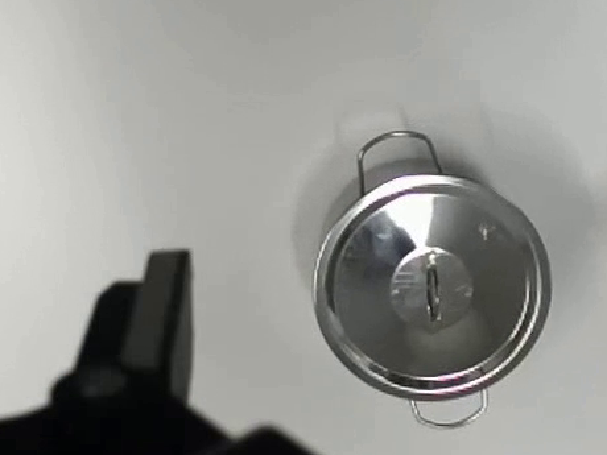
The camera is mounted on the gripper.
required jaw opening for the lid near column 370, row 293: 10 cm
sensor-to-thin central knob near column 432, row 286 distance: 42 cm
